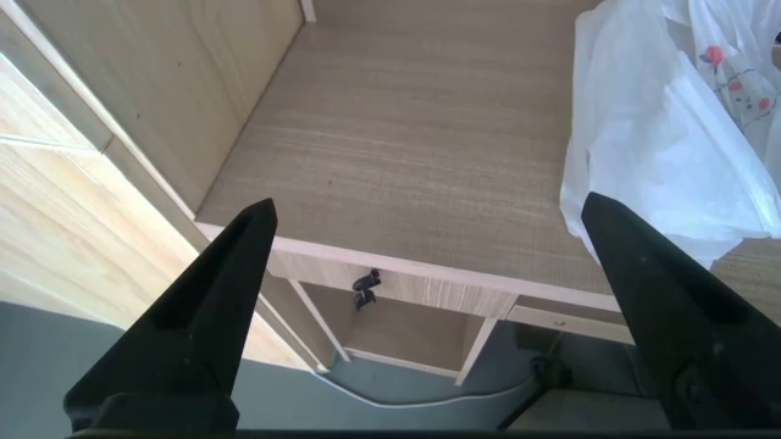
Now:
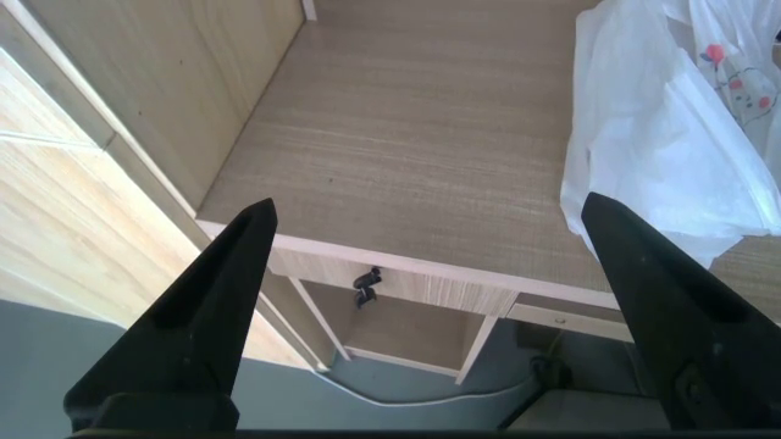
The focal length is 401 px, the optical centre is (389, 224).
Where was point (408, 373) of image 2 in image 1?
[407, 374]
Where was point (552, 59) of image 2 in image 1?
[551, 60]
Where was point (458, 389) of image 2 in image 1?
[458, 390]
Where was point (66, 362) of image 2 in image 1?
[65, 364]
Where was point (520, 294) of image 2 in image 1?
[520, 296]
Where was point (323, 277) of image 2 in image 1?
[323, 279]
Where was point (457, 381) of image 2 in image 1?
[456, 382]
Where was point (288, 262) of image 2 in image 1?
[287, 264]
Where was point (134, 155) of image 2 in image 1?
[133, 158]
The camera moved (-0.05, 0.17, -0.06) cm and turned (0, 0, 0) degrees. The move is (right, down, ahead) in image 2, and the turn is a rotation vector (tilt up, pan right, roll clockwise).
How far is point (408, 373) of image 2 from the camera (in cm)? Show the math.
Match in image 1: (407, 374)
Lens distortion: small
Without the rotation = (407, 374) rotated by (0, 0, 0) degrees = (407, 374)
Parallax in x = 407 - 408 = -1 px, too small to triangulate
Depth by eye ≈ 89.8 cm
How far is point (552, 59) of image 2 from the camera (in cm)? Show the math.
Match in image 1: (551, 60)
Lens distortion: small
Without the rotation = (551, 60) rotated by (0, 0, 0) degrees = (551, 60)
Parallax in x = 551 - 552 = -1 px, too small to triangulate
Depth by eye ≈ 43.9 cm
